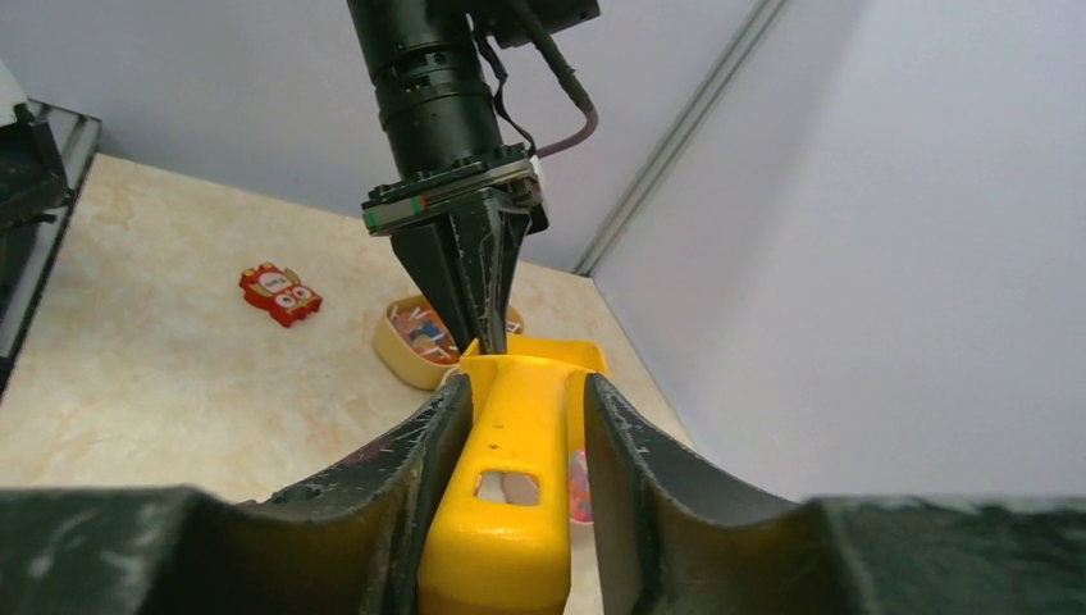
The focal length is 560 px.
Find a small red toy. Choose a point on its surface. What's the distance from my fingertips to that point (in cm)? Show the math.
Where the fingertips would meet: pixel (528, 388), depth ≈ 14.9 cm
Small red toy: pixel (277, 294), depth ≈ 54.1 cm
Forward = object depth - fingertip depth = 54.1 - 14.9 = 39.2 cm
Right of the fingertips ≈ -25.7 cm
Down from the fingertips ≈ -3.7 cm
Total distance = √(forward² + right² + down²) = √(39.2² + (-25.7)² + (-3.7)²) = 47.0 cm
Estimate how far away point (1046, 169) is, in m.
0.535
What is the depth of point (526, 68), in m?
0.747
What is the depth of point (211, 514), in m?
0.035
